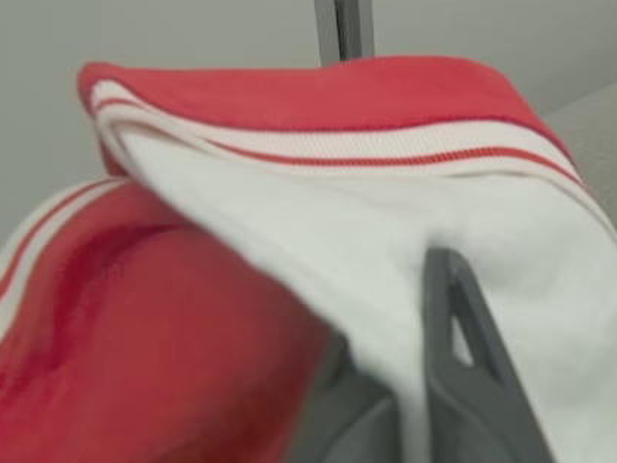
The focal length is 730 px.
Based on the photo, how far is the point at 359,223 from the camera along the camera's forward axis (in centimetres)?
9.9

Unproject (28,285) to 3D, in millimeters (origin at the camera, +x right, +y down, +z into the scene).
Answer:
(-44, 9, 125)

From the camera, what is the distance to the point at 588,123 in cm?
61.7

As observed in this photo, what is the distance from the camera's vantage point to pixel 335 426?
0.074 m

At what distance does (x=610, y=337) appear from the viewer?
0.378 feet

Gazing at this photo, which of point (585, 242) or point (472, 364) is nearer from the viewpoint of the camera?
point (472, 364)

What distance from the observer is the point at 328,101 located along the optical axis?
0.427 ft

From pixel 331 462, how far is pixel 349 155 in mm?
60

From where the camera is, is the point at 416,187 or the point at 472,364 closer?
the point at 472,364

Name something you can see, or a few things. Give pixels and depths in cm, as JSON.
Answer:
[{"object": "white panel", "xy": [524, 303], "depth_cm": 10.9}]

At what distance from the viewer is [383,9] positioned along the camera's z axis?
0.791 meters

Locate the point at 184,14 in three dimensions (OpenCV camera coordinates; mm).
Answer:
(-106, -192, 659)

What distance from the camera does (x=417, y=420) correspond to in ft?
0.257

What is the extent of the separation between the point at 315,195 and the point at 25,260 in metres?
0.054

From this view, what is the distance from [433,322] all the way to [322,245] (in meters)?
0.018

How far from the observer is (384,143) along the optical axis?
12.4 centimetres

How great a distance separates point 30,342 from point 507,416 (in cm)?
8.1
